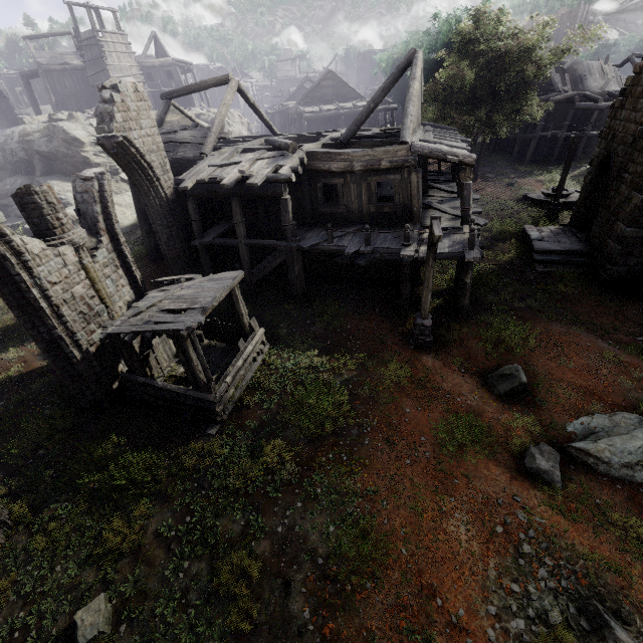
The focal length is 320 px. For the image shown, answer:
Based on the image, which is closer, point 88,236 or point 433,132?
point 88,236

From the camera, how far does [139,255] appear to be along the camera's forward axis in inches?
787

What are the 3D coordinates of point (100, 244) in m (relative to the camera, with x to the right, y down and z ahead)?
(-7.20, -2.51, 10.50)

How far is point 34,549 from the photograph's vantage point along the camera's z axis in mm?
7281

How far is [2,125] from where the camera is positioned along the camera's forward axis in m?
37.8

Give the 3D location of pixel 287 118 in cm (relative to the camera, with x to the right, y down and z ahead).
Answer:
(-428, -2587, 4088)

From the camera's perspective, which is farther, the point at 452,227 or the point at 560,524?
the point at 452,227

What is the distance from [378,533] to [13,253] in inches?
418

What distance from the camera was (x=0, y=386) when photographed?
37.2 ft

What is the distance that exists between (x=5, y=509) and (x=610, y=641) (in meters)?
12.7

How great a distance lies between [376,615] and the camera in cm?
604

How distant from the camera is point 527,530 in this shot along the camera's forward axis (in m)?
6.87

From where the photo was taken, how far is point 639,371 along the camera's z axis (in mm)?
10148

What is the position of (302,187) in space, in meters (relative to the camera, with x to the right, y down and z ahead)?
(-0.83, -5.99, 14.36)

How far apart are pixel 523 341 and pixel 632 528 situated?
6129mm

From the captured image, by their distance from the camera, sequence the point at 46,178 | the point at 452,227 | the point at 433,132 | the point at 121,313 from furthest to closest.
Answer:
the point at 46,178 > the point at 433,132 > the point at 452,227 > the point at 121,313

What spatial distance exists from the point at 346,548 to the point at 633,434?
25.7 ft

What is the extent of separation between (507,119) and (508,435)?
2581 centimetres

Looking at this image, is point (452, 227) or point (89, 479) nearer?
point (89, 479)

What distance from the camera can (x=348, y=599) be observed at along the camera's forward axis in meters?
6.26

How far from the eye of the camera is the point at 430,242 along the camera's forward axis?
9.50m

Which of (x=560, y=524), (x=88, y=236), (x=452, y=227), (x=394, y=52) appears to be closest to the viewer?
(x=560, y=524)

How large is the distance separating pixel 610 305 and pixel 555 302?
2.09 m
